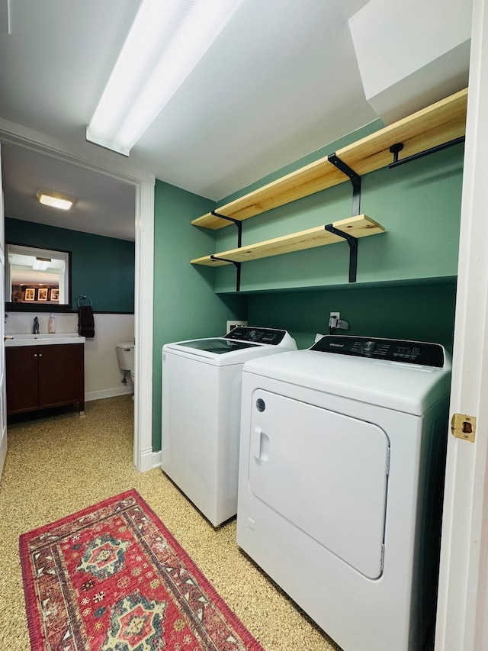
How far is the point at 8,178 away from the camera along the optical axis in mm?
2176

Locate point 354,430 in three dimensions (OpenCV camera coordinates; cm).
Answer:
(37, 34, 88)

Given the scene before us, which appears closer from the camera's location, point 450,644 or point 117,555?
point 450,644

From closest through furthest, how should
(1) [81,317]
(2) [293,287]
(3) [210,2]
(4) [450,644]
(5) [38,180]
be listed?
1. (4) [450,644]
2. (3) [210,2]
3. (2) [293,287]
4. (5) [38,180]
5. (1) [81,317]

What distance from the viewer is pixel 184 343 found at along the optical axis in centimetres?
196

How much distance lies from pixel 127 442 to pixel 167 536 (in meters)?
1.22

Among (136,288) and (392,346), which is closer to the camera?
(392,346)

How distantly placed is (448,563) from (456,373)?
48 centimetres

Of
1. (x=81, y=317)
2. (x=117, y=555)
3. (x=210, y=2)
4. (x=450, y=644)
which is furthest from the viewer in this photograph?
(x=81, y=317)

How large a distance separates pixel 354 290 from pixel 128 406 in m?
3.02

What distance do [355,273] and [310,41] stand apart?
99cm

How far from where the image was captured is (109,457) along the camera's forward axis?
2.19 meters

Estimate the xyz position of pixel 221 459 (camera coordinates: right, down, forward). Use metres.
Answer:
(-0.12, 0.74, 1.47)

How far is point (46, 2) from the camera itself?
912 mm

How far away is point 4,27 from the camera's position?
0.99 meters

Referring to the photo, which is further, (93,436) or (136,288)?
(93,436)

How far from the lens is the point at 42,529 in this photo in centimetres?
145

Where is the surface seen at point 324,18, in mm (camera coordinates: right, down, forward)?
(282, -1075, 931)

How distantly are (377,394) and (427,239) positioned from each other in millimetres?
838

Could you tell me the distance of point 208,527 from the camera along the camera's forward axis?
1517mm

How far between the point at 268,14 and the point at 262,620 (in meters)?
2.25

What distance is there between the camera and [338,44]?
1019 mm

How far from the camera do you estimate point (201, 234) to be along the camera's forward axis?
2316mm
